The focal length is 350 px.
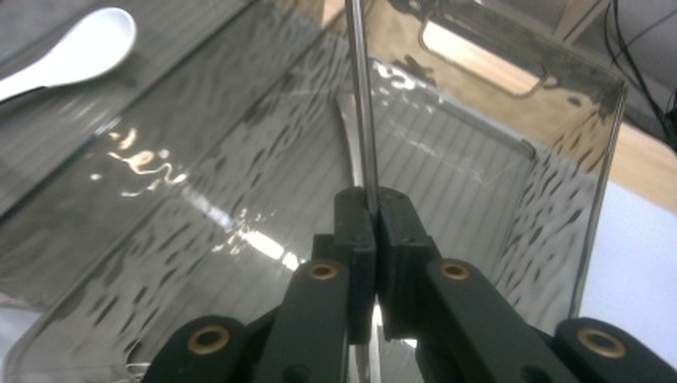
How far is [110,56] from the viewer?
0.214 meters

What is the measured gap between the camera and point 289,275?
194 mm

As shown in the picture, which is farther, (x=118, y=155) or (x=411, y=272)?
(x=118, y=155)

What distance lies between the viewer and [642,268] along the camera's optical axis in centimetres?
23.6

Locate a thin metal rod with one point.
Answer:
(360, 96)

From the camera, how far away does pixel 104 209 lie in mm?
153

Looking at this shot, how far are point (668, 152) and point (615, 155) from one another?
56mm

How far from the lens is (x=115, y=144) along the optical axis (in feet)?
0.457

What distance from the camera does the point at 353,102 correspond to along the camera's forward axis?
24.4 centimetres

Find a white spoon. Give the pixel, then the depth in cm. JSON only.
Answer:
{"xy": [74, 53], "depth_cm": 21.4}

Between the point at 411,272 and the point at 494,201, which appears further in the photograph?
the point at 494,201

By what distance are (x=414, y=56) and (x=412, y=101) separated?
32 mm

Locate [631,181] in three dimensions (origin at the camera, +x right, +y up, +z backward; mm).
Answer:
(234, 9, -274)

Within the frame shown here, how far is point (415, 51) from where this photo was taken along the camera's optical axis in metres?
0.250

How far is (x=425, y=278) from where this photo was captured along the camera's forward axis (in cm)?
7.1

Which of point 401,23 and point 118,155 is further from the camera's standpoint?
point 401,23

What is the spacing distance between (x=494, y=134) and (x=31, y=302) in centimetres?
29.0

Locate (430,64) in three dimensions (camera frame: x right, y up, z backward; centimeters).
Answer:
(6.8, 9.3, -25.2)

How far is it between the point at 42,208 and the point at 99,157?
0.026m
